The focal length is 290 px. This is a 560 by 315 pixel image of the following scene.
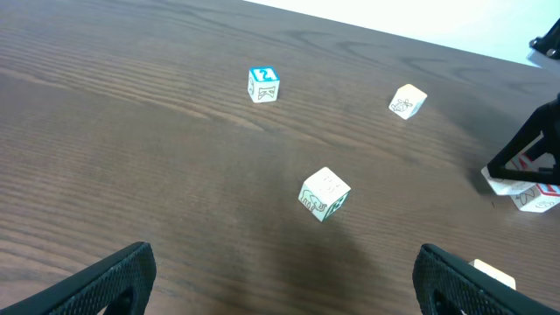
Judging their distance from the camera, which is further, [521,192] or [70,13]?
[70,13]

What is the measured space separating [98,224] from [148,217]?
0.117 ft

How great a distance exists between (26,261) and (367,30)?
22.81 inches

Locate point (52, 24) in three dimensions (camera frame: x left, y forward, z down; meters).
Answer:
(0.316, 0.386, -0.184)

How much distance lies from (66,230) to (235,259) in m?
0.128

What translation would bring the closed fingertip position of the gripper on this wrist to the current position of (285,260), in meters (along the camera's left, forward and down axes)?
(-0.004, 0.128, 0.047)

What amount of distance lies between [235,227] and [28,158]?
0.629 ft

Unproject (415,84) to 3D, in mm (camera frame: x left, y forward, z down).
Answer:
(-204, 435, -113)

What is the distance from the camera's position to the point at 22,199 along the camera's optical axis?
0.221 metres

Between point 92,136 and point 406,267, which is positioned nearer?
point 406,267

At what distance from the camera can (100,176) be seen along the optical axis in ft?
0.803

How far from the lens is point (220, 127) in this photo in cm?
30.8

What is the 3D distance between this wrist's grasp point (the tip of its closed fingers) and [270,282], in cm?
13.0

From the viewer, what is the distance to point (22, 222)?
0.209 meters

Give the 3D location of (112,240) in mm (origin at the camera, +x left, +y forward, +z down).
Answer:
(127, 212, 62)

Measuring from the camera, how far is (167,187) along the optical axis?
24.8 cm

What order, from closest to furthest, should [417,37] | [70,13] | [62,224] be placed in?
[62,224] < [70,13] < [417,37]

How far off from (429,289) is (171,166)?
9.19 inches

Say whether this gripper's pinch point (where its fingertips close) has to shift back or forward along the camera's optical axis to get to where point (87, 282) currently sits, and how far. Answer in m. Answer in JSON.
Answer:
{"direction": "back", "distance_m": 0.029}

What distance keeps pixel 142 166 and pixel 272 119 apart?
0.479 ft

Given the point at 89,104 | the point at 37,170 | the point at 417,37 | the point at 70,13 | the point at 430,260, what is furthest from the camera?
the point at 417,37

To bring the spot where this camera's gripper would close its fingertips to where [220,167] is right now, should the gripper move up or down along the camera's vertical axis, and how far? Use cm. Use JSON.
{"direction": "up", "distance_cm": 2.5}

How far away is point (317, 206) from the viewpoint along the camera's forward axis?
0.790 ft

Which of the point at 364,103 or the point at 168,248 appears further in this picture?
the point at 364,103

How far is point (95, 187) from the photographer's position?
0.237 m

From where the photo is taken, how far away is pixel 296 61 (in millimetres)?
423

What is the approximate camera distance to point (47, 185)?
232 millimetres
